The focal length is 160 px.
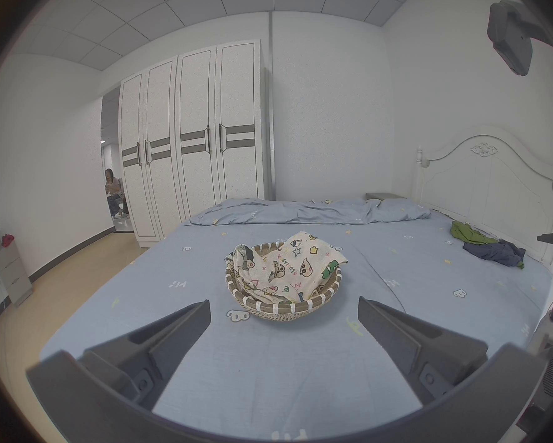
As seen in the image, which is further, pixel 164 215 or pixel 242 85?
pixel 164 215

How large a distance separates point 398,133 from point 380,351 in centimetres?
227.7

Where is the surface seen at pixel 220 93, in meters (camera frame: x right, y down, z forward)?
(-0.486, -1.083, 1.127)

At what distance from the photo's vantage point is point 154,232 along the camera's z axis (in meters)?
1.558

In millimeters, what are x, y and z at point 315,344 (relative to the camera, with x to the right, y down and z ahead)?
(70, 227, 250)

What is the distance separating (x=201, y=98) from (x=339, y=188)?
1743mm

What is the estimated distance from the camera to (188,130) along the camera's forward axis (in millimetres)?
1227

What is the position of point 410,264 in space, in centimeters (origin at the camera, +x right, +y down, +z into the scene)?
(46.2, 14.9, 44.5)

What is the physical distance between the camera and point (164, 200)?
4.712 ft

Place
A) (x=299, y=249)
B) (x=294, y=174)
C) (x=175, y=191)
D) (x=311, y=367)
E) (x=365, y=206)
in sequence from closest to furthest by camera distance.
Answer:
(x=311, y=367) → (x=299, y=249) → (x=365, y=206) → (x=175, y=191) → (x=294, y=174)

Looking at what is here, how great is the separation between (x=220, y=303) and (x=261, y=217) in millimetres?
603

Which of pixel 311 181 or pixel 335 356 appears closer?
pixel 335 356

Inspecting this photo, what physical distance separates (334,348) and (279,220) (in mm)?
705

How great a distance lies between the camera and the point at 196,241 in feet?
2.346

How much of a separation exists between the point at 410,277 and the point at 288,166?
1669 mm

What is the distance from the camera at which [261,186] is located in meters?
1.386

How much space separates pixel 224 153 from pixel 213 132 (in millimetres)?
209

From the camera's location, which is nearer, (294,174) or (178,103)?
(178,103)

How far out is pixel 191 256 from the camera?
585 millimetres

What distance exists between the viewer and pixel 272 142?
171.7 cm

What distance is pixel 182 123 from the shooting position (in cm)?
120.5

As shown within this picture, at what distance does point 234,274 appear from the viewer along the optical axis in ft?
1.165

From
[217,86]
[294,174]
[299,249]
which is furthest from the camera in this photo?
[294,174]
